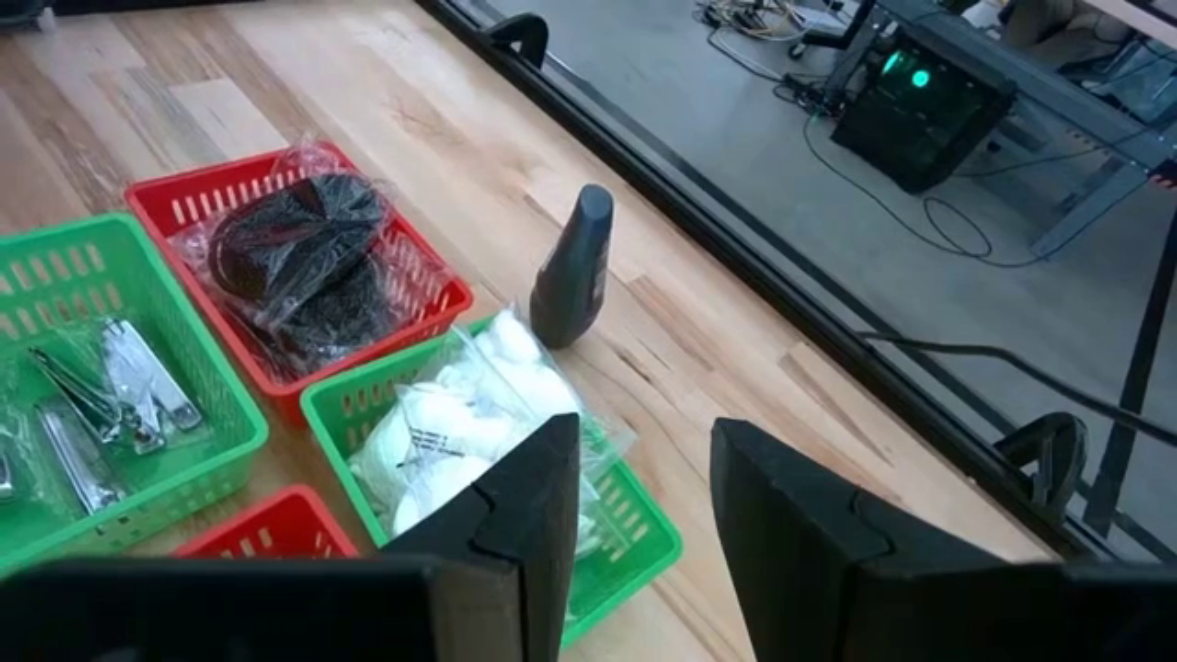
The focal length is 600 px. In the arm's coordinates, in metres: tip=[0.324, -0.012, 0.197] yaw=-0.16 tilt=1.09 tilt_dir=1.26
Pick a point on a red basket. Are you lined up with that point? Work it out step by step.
Red basket: pixel (173, 201)
Where the gripper would land if lowered straight down: below the picture
Offset right in the picture ≈ -0.198 m
Offset up in the picture ≈ 0.206 m
Picture right, in the arm's axes = (cos(yaw), sin(yaw)) = (cos(-0.16), sin(-0.16)) = (0.987, -0.159)
Picture up, in the arm's axes = (-sin(yaw), cos(yaw)) = (0.159, 0.987)
Move = offset right * picture right + offset up * picture up = -0.198 * (0.987, -0.159) + 0.206 * (0.159, 0.987) = (-0.163, 0.235) m
Target = tip + move = (0.324, -0.012) + (-0.163, 0.235) = (0.161, 0.223) m
Distance to move = sqrt((-0.163)^2 + 0.235^2) = 0.286 m
Lined up (within 0.02 m)? 0.286 >= 0.02, so no
